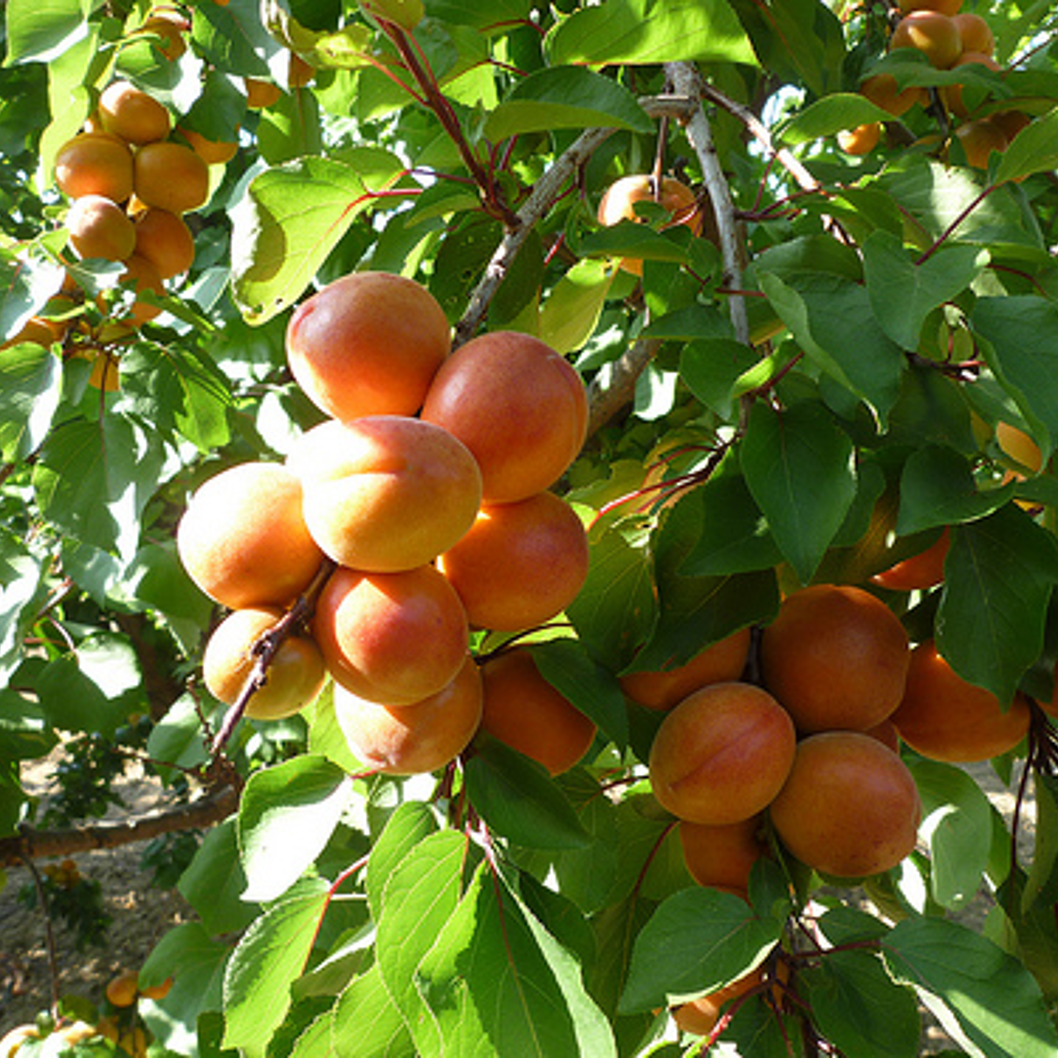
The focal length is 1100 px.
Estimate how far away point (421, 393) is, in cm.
32.0
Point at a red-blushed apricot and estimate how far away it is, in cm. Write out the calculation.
Location: (385, 489)
Edge pixels: (289, 466), (478, 506)
Span in the image = sqrt((478 - 289)^2 + (506 - 466)^2) = 193 px
Actual span: about 4.8 cm
Distance from the camera = focal length * actual span / span in the image = 1100 * 4.8 / 193 = 27.4 cm
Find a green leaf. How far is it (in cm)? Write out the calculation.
Location: (997, 599)
Edge pixels: (983, 686), (1011, 506)
Span in the image = sqrt((1011 - 983)^2 + (686 - 506)^2) = 182 px
Actual span: about 5.4 cm
Distance from the camera = focal length * actual span / span in the image = 1100 * 5.4 / 182 = 32.6 cm
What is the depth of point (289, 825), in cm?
34.1
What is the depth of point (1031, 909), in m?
0.371
